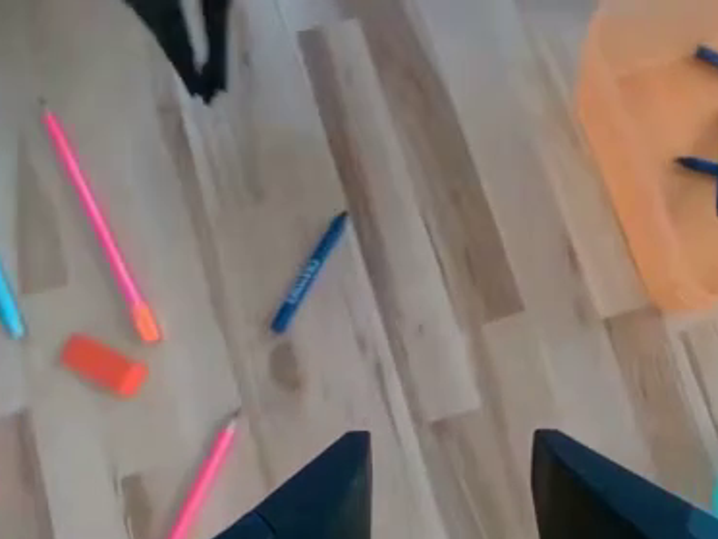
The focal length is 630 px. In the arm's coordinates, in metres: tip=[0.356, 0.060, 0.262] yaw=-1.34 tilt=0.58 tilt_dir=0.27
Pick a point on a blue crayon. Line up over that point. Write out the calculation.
Blue crayon: pixel (334, 232)
Spot straight below the gripper: (431, 478)
Error right in the picture ~ -0.061 m
Error up in the picture ~ 0.152 m
Picture right, in the arm's axes = (cos(yaw), sin(yaw)) = (cos(-1.34), sin(-1.34)) = (0.229, -0.973)
Picture up, in the arm's axes = (-sin(yaw), cos(yaw)) = (0.973, 0.229)
Move = error right * picture right + error up * picture up = -0.061 * (0.229, -0.973) + 0.152 * (0.973, 0.229) = (0.134, 0.094) m
Goal = tip + move = (0.356, 0.060) + (0.134, 0.094) = (0.490, 0.154) m
Distance to move = sqrt(0.134**2 + 0.094**2) = 0.164 m
Lined up already (within 0.02 m)? 0.164 >= 0.02, so no
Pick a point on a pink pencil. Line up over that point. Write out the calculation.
Pink pencil: pixel (219, 454)
Spot straight below the gripper: (431, 478)
Error right in the picture ~ -0.127 m
Error up in the picture ~ 0.012 m
Picture right, in the arm's axes = (cos(yaw), sin(yaw)) = (cos(-1.34), sin(-1.34)) = (0.229, -0.973)
Picture up, in the arm's axes = (-sin(yaw), cos(yaw)) = (0.973, 0.229)
Move = error right * picture right + error up * picture up = -0.127 * (0.229, -0.973) + 0.012 * (0.973, 0.229) = (-0.017, 0.126) m
Goal = tip + move = (0.356, 0.060) + (-0.017, 0.126) = (0.339, 0.186) m
Distance to move = sqrt((-0.017)**2 + 0.126**2) = 0.127 m
Lined up already (within 0.02 m)? 0.127 >= 0.02, so no
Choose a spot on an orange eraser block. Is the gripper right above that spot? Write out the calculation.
Orange eraser block: pixel (93, 360)
Spot straight below the gripper: (431, 478)
Error right in the picture ~ -0.206 m
Error up in the picture ~ 0.069 m
Picture right, in the arm's axes = (cos(yaw), sin(yaw)) = (cos(-1.34), sin(-1.34)) = (0.229, -0.973)
Picture up, in the arm's axes = (-sin(yaw), cos(yaw)) = (0.973, 0.229)
Move = error right * picture right + error up * picture up = -0.206 * (0.229, -0.973) + 0.069 * (0.973, 0.229) = (0.020, 0.216) m
Goal = tip + move = (0.356, 0.060) + (0.020, 0.216) = (0.376, 0.276) m
Distance to move = sqrt(0.020**2 + 0.216**2) = 0.217 m
Lined up (within 0.02 m)? 0.217 >= 0.02, so no
